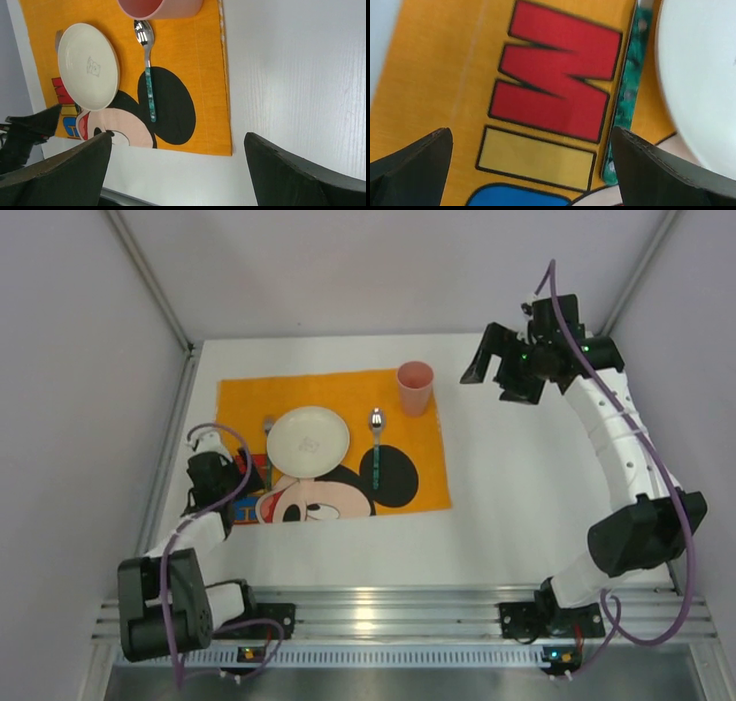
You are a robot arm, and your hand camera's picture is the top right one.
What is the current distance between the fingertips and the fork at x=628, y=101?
Close to 0.076 m.

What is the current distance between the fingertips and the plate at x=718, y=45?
Close to 0.150 m.

